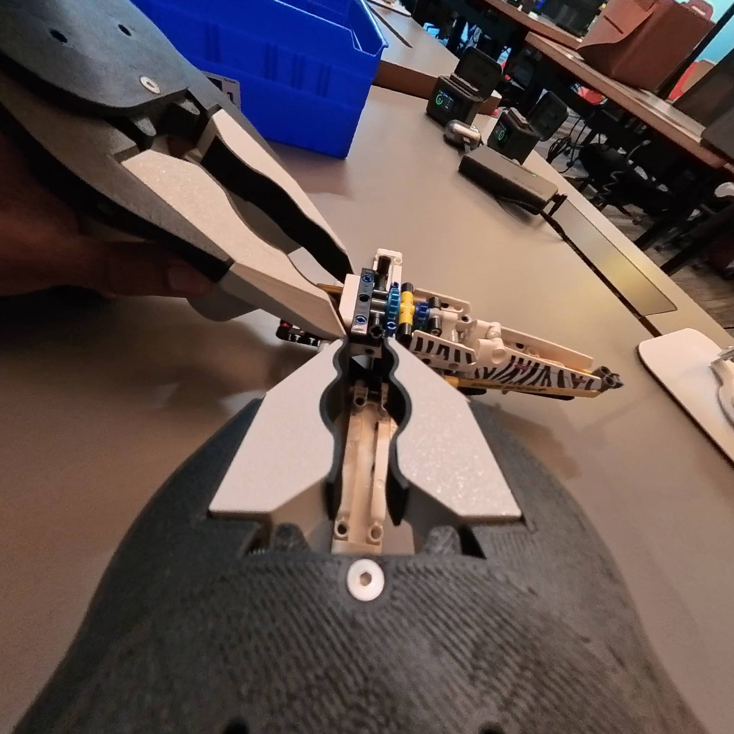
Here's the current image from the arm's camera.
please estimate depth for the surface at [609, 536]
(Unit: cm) 19.5cm.
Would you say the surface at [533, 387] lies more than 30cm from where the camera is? No.
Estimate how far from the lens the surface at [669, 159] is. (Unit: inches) 49.5in.
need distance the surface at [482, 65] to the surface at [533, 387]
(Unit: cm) 58.0cm.
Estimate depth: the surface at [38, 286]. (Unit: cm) 12.6cm.
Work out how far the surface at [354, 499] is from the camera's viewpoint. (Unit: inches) 6.1in.
